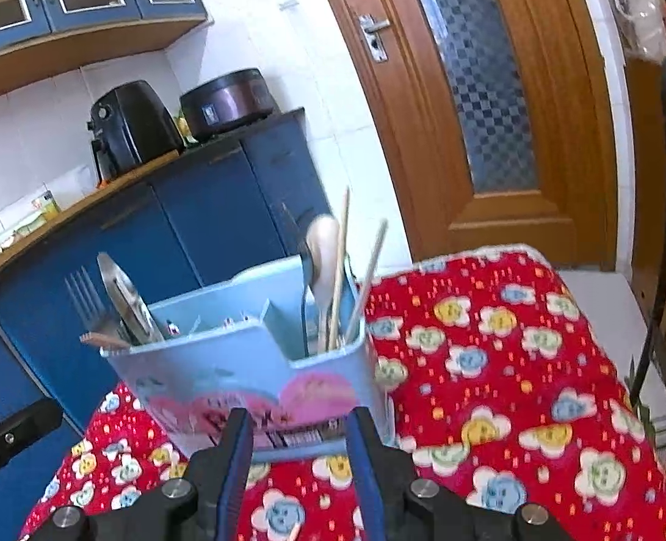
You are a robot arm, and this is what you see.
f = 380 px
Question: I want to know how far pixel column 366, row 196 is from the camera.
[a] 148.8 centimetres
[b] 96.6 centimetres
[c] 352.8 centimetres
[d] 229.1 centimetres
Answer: [a] 148.8 centimetres

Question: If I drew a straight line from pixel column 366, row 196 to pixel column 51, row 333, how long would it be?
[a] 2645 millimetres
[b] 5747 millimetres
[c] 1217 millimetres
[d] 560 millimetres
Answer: [c] 1217 millimetres

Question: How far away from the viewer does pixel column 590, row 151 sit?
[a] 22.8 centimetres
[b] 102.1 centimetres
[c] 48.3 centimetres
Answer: [b] 102.1 centimetres

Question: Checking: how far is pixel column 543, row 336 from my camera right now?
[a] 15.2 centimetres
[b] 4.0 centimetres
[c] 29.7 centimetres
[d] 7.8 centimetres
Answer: [c] 29.7 centimetres

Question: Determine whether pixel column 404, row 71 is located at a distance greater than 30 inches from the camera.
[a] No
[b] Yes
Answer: [b] Yes

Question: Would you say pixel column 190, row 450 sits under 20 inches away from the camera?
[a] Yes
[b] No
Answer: [a] Yes

